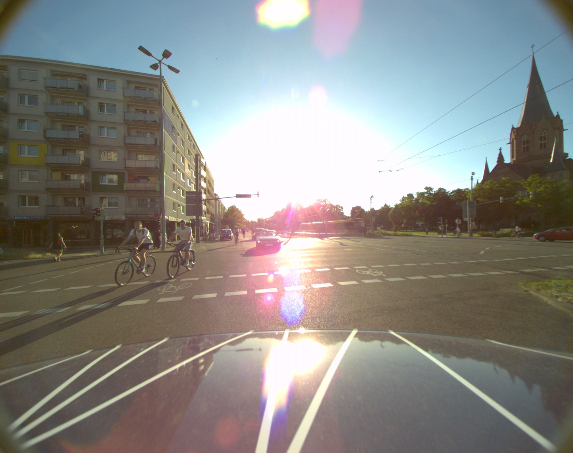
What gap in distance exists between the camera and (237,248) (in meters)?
16.9

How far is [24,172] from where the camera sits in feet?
73.6

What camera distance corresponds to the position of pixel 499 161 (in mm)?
74372

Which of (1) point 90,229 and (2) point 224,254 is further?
(1) point 90,229

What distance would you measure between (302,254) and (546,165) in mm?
113401

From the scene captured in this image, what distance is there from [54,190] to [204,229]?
3169 cm

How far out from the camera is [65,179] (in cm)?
2368

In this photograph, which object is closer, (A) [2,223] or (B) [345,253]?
(B) [345,253]

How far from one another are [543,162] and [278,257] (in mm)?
115297

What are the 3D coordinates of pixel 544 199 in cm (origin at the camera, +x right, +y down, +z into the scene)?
(5013, -567, 3932)

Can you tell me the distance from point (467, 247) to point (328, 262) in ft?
38.1

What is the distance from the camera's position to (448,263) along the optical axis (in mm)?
8569

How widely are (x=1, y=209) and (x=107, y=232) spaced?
28.6ft

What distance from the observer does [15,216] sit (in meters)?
21.9

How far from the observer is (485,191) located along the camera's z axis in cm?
5596

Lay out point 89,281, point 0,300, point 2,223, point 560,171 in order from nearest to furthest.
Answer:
point 0,300
point 89,281
point 2,223
point 560,171

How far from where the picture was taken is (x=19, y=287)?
6.30 meters

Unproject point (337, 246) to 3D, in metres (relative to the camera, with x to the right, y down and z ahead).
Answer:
(4.20, 1.47, 16.98)

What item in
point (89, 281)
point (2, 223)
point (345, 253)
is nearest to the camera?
point (89, 281)

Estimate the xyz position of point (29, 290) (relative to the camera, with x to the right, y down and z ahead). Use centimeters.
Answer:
(-760, 183, 593)

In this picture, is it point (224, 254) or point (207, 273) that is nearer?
point (207, 273)

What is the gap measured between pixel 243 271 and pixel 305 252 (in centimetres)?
574

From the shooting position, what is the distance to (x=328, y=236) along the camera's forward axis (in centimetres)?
3255
